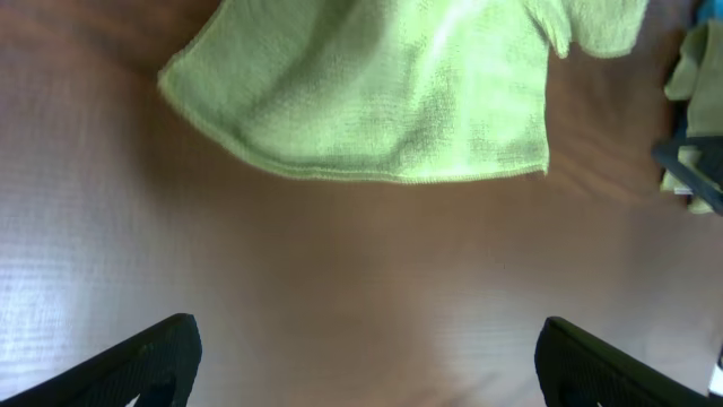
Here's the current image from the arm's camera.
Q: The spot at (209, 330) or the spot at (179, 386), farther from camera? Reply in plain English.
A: I think the spot at (209, 330).
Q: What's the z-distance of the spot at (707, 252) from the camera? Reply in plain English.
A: 0.633 m or so.
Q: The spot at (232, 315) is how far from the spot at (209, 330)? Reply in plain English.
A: It's about 0.013 m.
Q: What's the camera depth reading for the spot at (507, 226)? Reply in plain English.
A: Its depth is about 0.318 m.
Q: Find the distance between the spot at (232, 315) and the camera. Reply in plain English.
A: Somewhere near 0.201 m.
